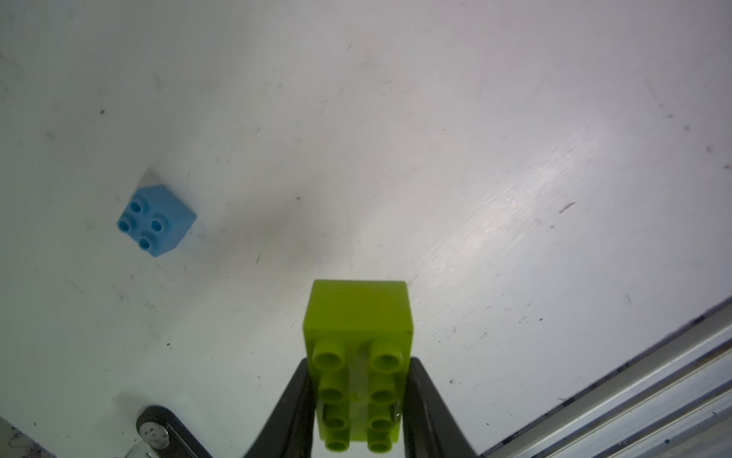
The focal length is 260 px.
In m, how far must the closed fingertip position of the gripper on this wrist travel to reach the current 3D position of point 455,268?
0.106

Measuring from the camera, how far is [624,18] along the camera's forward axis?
0.136 m

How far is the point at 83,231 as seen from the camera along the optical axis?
19.3cm

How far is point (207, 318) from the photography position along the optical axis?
0.204m

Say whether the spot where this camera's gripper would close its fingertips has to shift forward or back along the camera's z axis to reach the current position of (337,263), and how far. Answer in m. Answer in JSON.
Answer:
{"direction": "forward", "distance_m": 0.088}

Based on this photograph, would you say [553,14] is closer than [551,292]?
Yes

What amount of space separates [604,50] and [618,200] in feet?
0.267

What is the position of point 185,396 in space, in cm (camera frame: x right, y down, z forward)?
(-15.6, 14.1, 22.6)

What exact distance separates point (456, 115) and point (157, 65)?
0.612 feet

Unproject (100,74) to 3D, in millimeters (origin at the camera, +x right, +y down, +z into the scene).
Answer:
(-167, -90, 164)

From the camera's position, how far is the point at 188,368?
0.716ft

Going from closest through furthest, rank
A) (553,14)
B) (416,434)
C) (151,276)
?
(416,434) < (553,14) < (151,276)

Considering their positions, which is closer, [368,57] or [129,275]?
[368,57]

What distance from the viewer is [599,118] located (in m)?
0.148

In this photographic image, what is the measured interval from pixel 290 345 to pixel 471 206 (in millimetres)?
166

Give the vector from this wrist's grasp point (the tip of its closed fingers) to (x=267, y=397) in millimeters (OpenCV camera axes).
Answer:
(-80, 87, 124)

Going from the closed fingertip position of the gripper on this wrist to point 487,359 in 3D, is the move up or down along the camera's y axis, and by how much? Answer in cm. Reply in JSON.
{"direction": "down", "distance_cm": 4.4}

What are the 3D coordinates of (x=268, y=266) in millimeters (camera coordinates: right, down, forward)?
(-68, 28, 188)

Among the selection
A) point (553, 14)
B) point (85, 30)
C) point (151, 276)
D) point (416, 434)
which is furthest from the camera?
point (151, 276)

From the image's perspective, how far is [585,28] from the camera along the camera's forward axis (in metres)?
0.138

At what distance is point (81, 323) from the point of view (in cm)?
21.5

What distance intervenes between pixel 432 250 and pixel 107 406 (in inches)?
12.70

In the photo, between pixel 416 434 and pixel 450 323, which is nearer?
pixel 416 434

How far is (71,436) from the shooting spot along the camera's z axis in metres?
0.252

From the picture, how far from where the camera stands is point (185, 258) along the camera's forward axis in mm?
192

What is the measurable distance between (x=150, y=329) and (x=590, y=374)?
1.132ft

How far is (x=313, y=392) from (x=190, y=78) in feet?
0.594
